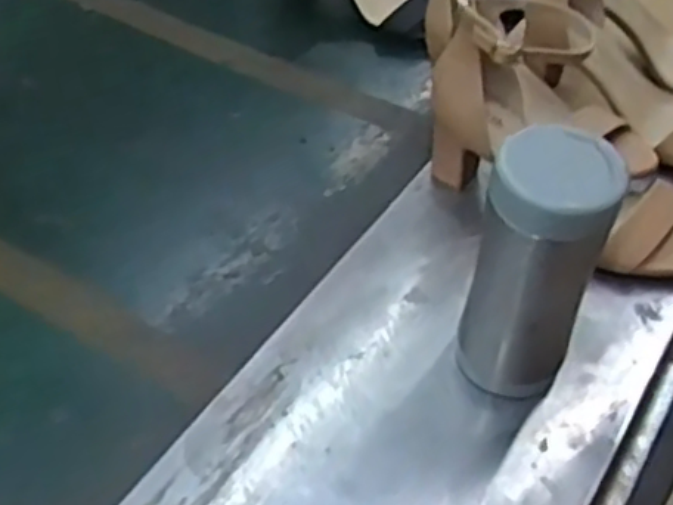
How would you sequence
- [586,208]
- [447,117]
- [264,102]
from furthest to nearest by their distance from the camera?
1. [264,102]
2. [447,117]
3. [586,208]

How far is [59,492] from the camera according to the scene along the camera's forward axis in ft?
1.84

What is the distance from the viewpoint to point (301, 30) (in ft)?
3.09

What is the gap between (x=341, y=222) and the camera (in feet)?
2.35

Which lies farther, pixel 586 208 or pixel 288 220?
pixel 288 220

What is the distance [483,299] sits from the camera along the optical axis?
548mm

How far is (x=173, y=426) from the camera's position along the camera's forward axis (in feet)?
1.90

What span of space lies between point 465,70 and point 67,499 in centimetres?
38.9

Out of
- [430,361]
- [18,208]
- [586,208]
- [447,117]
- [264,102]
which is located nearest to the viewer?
[586,208]

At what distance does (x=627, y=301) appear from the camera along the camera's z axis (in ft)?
2.06

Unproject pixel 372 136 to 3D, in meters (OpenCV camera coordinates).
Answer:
(0.032, -0.104, 0.801)

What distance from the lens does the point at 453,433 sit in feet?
1.85

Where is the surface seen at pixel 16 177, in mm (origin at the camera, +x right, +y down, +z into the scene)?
(-271, -63, 757)

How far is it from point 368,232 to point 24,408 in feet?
0.90

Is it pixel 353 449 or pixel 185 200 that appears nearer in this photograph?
pixel 353 449

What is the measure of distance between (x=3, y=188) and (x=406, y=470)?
1.389ft

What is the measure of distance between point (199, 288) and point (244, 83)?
0.26 meters

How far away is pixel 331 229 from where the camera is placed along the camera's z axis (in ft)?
2.34

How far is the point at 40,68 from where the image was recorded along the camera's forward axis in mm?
855

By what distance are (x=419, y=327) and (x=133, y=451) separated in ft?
0.68

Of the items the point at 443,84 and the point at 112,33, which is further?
the point at 112,33

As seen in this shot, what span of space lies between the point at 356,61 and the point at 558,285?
17.54 inches

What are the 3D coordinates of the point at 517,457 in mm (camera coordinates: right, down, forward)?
(112, 126, 552)
